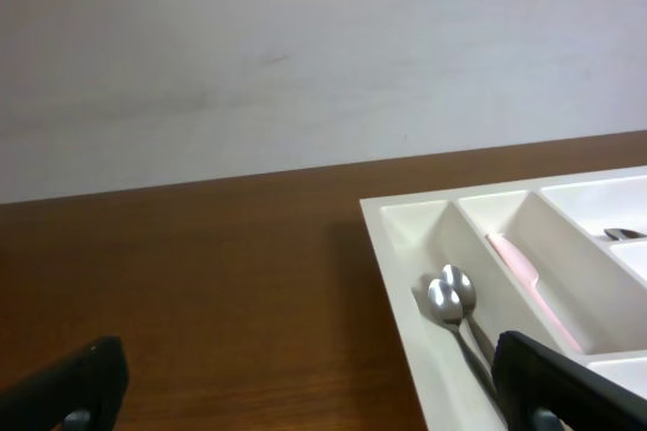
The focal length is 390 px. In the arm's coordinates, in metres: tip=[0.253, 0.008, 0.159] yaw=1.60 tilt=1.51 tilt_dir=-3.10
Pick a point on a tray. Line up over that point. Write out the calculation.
Tray: at (616, 286)
Where the gripper would land: below the image
Offset right in the image ≈ 0.208 m
Offset up in the image ≈ 0.153 m
Image right, in the arm's axes = (cos(yaw), sin(yaw)) = (cos(1.60), sin(1.60)) = (-0.029, 1.000)
Image up, in the arm's axes = (-sin(yaw), cos(yaw)) = (-1.000, -0.029)
Move = offset right × image right + offset up × image up = 0.208 × (-0.029, 1.000) + 0.153 × (-1.000, -0.029) = (-0.159, 0.204) m
New position = tip + move = (0.253, 0.008) + (-0.159, 0.204) = (0.094, 0.212) m
Distance to move = √((-0.159)² + 0.204²) = 0.259 m
Lined up to begin with (within 0.02 m)? 0.259 ≥ 0.02, so no
